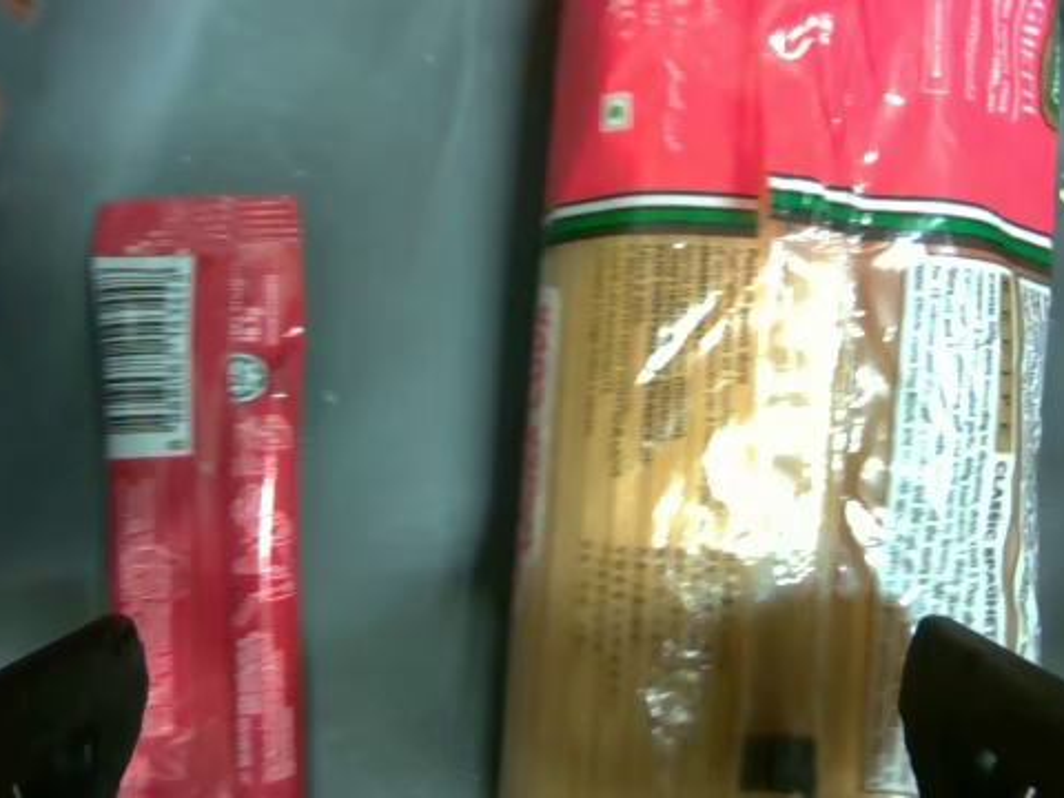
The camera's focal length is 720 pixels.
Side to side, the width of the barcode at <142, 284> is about 1.4 centimeters.
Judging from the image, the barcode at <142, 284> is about 3.1 centimeters long.
